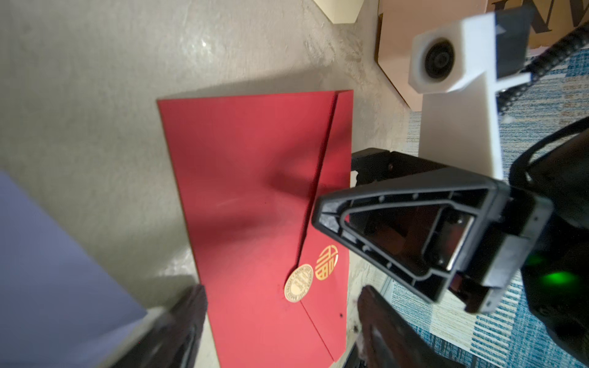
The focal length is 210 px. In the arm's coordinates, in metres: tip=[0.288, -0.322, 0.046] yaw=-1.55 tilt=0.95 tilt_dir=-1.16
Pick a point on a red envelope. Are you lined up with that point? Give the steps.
Red envelope: pixel (248, 191)
Spot straight below the gripper: (243, 271)
Error right in the image ≈ 0.004 m
Error up in the image ≈ 0.042 m
Image right, in the arm's axes = (cos(yaw), sin(yaw)) = (cos(-1.55), sin(-1.55)) = (0.021, -1.000)
Image up, in the arm's axes = (-sin(yaw), cos(yaw)) = (1.000, 0.021)
Move = error right · image right + error up · image up = 0.004 · (0.021, -1.000) + 0.042 · (1.000, 0.021) = (0.042, -0.003) m
Target = tip + move = (0.288, -0.322) + (0.042, -0.003) = (0.330, -0.325) m
Length of the move = √(0.042² + (-0.003)²) = 0.042 m
Lined up (within 0.02 m)? 0.042 ≥ 0.02, so no
